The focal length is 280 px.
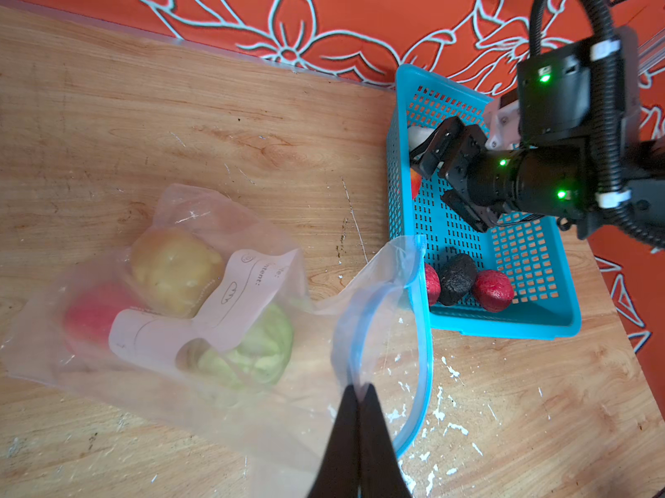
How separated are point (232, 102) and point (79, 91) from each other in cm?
16.7

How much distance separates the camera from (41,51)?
353 millimetres

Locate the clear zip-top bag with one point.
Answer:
(210, 378)

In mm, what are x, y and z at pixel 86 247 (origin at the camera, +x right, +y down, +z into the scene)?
(-246, -2, 306)

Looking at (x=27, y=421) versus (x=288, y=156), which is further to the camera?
(x=288, y=156)

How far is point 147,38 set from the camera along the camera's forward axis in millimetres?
402

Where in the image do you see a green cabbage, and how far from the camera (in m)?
(258, 349), 0.258 m

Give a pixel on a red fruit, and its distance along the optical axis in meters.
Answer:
[94, 312], 0.259 meters

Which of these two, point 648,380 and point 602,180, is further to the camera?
point 648,380

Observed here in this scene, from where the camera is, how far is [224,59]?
430 millimetres

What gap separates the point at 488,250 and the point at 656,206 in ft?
1.065

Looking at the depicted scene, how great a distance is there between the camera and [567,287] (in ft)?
1.168

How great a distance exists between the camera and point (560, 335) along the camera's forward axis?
1.067 ft

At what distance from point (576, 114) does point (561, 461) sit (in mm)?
460

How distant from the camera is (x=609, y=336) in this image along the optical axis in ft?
1.637

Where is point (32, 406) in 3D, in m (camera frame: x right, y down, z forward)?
(-0.247, 0.122, 0.261)

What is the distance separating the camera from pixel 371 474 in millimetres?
62

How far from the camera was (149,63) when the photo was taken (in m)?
0.391

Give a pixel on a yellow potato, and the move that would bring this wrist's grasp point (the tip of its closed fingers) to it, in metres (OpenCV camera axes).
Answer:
[175, 266], offset (-0.153, -0.033, 0.180)

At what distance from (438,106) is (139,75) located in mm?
429
